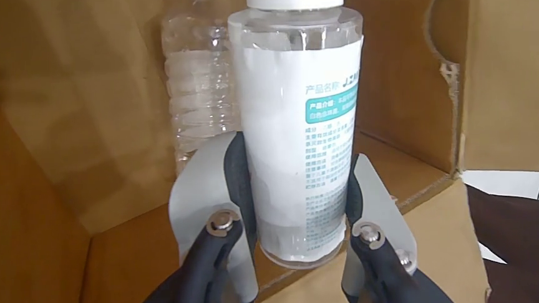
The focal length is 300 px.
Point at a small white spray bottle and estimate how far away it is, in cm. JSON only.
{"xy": [294, 42], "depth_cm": 7.5}
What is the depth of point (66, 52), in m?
0.21
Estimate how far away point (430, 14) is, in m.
0.20
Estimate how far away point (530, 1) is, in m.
0.17
